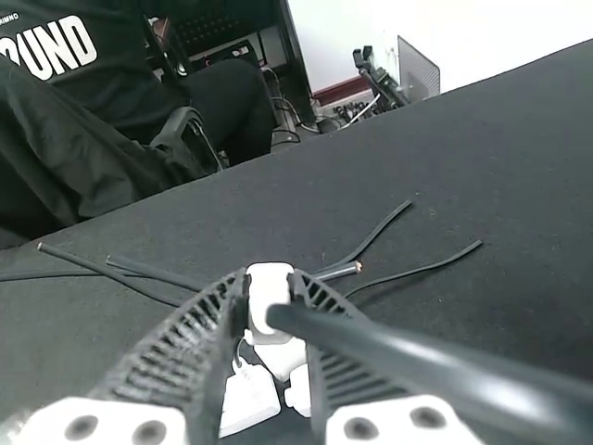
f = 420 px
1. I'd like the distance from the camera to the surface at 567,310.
257 millimetres.
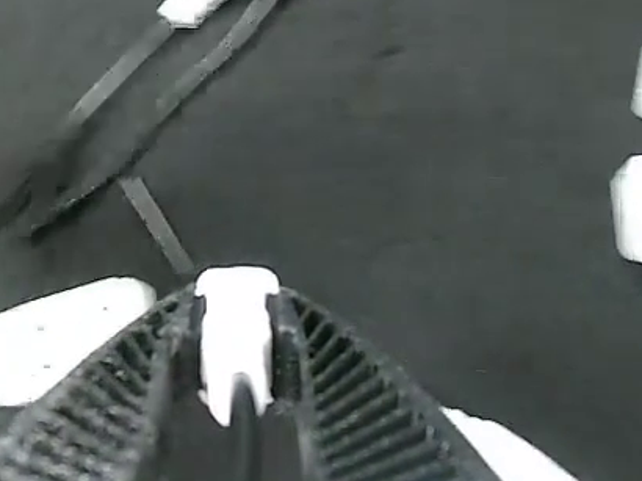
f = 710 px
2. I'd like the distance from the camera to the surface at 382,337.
226 millimetres.
